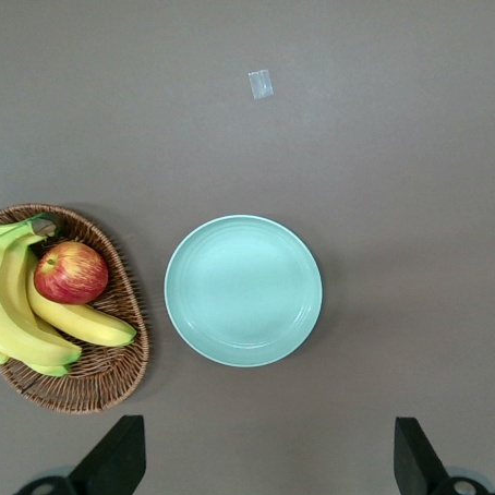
(1) How much does the wrist need to advance for the fingertips to be even with the red-yellow apple @ column 70, row 275 in cm? A rough figure will do. Reply in plain English.
Solution: 31 cm ahead.
(2) Work out how far left or right the red-yellow apple @ column 70, row 275 is from the claw. Give it in cm. A rough figure will do. Reply in plain English.
Solution: Best guess: 25 cm left.
(3) Would moving the gripper 54 cm in its pointing direction leave it still before the plate @ column 242, row 286? Return a boolean.
Solution: False
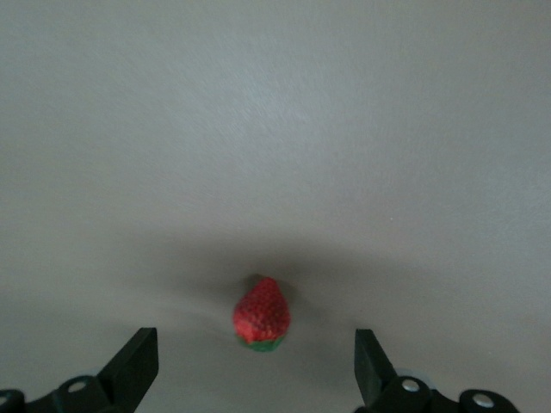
(4) How much does the wrist need to advance for the fingertips to be even with the red strawberry @ column 261, row 313 in cm? A rough figure will do. Reply in plain English.
Solution: 1 cm ahead.
